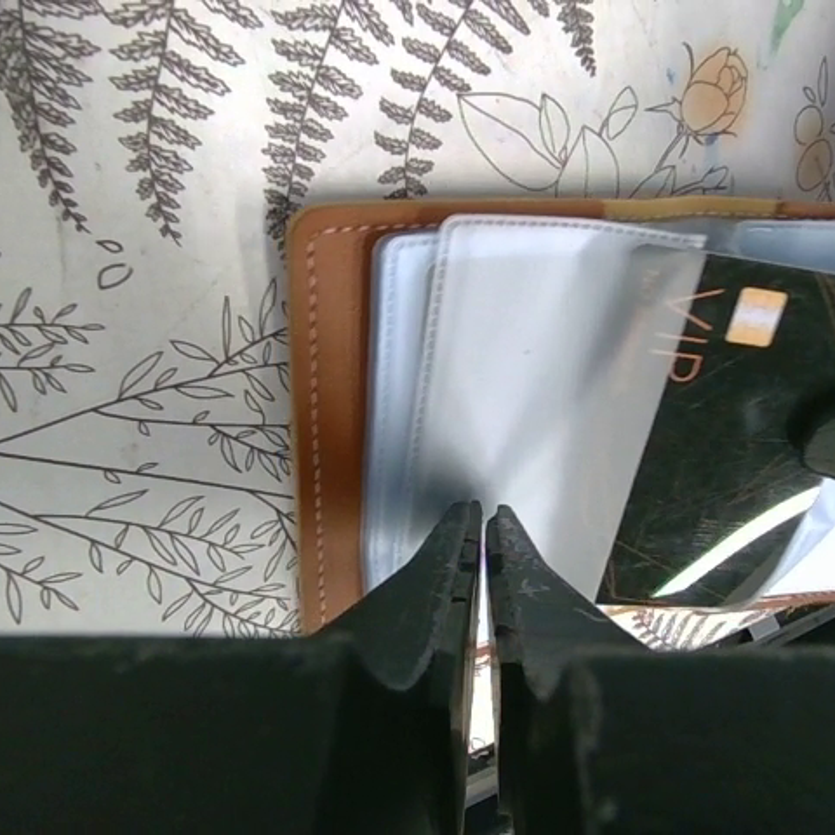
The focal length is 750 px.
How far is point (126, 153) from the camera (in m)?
0.105
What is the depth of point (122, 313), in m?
0.113
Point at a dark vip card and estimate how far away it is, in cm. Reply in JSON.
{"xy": [790, 329], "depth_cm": 14.5}
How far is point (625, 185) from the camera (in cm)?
15.2
